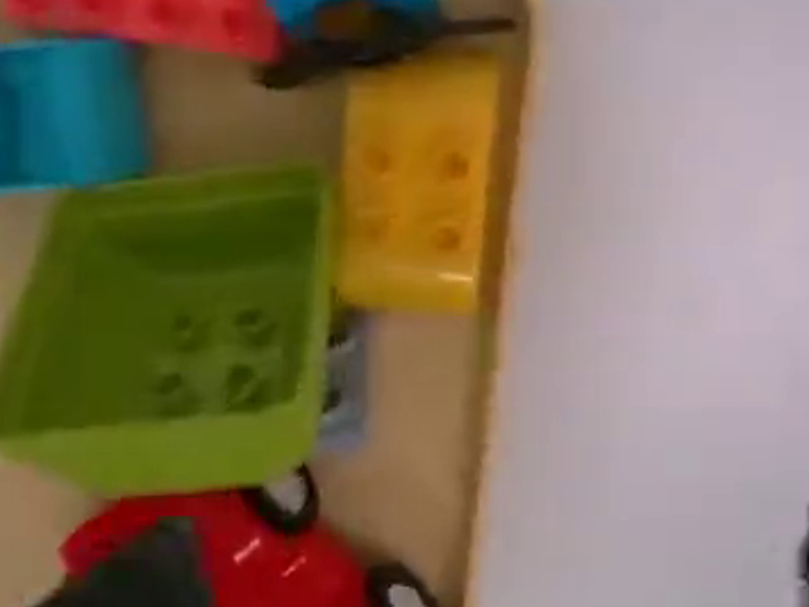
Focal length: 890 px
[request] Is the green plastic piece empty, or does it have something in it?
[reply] It looks empty.
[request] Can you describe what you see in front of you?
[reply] I see a blurry view of colourful plastic toy pieces on a tan surface, including a green hollow one, a yellow one, a blue one and a red toy with black and white wheels. There are more red, blue and black pieces along the top. A plain pale surface fills the right side.
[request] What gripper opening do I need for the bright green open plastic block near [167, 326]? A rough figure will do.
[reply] 64 millimeters
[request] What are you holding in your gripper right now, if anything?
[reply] Nothing that I can see.
